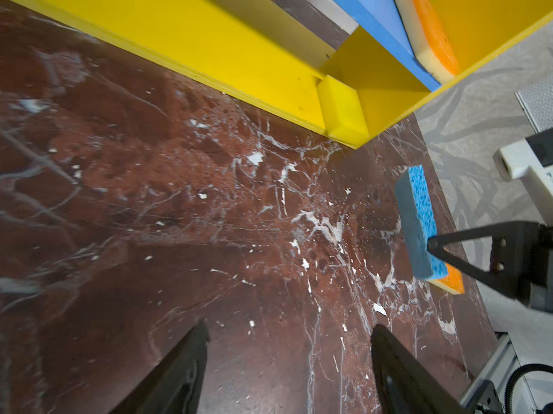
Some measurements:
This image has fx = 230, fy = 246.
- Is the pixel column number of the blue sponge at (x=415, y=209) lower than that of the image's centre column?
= no
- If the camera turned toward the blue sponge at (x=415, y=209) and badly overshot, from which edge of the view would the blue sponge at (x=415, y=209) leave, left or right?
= left
